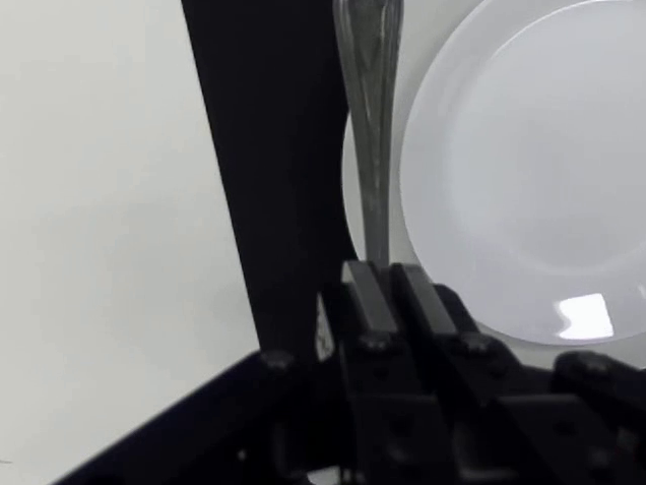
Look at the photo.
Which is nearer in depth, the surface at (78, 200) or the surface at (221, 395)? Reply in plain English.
I'd say the surface at (221, 395).
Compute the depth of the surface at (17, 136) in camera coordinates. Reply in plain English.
Close to 12.4 inches.
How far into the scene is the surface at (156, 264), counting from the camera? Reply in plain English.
13.8 inches from the camera.
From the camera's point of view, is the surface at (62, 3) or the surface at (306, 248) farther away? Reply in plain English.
The surface at (306, 248) lies farther out.
